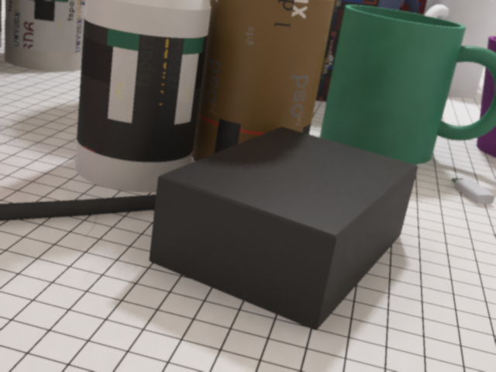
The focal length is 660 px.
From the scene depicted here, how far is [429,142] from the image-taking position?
0.420m

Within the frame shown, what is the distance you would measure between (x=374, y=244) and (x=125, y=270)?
0.097 m

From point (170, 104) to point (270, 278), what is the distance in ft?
0.361

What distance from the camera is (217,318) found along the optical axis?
0.219 m

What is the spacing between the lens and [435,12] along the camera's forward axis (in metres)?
0.617

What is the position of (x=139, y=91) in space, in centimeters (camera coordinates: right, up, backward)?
(-4.8, 4.2, -29.1)

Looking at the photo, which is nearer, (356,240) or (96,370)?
(96,370)

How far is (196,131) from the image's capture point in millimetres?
341

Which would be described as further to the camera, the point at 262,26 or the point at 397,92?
the point at 397,92

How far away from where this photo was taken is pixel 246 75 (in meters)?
0.312

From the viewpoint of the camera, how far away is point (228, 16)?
1.013 feet

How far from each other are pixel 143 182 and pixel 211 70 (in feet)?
0.211

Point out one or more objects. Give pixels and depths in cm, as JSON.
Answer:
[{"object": "plug", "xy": [473, 191], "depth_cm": 36.7}]

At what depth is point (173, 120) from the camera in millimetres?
303

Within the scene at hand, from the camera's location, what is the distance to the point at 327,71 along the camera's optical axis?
1.767 feet

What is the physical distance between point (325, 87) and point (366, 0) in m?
0.075

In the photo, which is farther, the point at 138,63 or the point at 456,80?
the point at 456,80

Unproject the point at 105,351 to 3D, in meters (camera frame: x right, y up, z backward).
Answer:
(-0.042, -0.048, -0.193)
